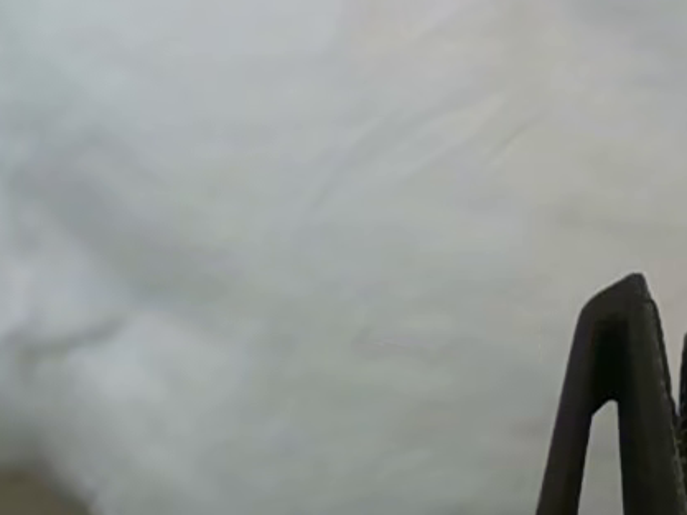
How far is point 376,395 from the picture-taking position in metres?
0.303

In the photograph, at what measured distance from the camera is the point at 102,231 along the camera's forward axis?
0.311 meters

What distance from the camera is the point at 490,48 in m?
0.262

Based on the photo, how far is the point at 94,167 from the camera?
1.005ft

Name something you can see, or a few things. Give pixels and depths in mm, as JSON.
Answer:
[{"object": "duvet", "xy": [364, 196], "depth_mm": 273}]

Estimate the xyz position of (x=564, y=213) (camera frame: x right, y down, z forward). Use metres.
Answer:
(0.055, -0.012, 0.262)

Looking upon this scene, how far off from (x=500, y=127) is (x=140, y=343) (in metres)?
0.129

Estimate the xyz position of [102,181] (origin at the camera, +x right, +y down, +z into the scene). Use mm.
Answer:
(-60, -19, 306)

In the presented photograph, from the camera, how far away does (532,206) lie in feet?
0.863

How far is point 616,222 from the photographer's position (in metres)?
0.262

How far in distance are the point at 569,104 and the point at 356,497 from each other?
0.446 ft

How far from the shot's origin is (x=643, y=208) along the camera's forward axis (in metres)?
0.260

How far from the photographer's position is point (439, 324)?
0.285m

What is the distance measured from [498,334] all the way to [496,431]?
0.100 ft
